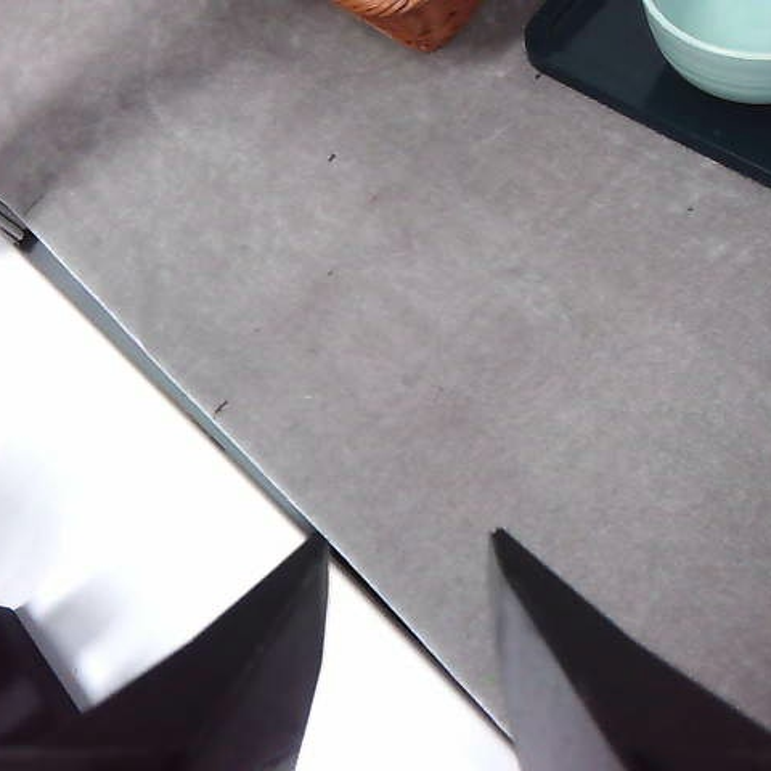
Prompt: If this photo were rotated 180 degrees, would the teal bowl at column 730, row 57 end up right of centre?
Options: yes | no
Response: no

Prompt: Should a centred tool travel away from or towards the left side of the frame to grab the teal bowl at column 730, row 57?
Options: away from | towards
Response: away from

